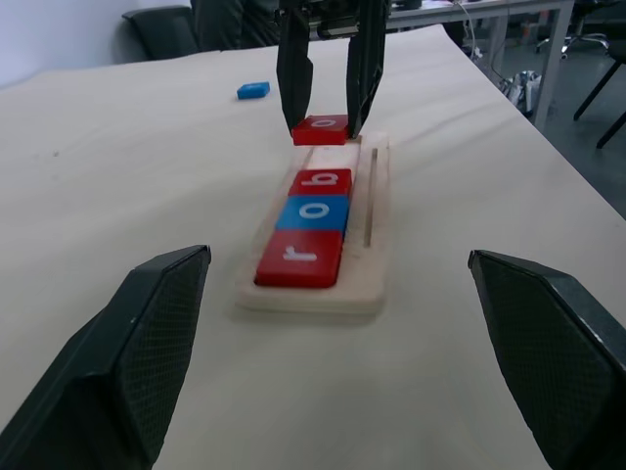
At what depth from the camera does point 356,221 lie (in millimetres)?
176

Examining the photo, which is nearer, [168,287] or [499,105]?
[168,287]

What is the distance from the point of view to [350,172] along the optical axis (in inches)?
7.80

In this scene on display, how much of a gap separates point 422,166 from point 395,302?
0.361 ft

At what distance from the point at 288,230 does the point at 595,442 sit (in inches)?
4.89

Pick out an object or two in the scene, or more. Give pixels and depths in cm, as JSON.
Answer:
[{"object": "blue block", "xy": [253, 90], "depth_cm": 38.0}, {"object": "wooden tray", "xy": [379, 196], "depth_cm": 19.3}]

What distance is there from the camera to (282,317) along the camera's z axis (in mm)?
145

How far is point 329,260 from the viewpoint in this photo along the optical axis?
0.477ft

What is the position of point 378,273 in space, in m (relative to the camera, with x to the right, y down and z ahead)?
(0.025, 0.014, 0.147)

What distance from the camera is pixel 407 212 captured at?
191 mm

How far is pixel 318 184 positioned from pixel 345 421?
0.388 ft

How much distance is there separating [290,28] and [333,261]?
0.451 feet

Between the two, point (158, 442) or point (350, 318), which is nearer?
point (158, 442)

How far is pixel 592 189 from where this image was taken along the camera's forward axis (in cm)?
19.2

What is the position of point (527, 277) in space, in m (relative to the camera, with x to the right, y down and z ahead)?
(0.043, 0.008, 0.076)

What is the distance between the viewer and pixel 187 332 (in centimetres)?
8.3

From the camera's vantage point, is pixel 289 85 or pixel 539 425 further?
pixel 289 85

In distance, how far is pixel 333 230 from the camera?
162mm
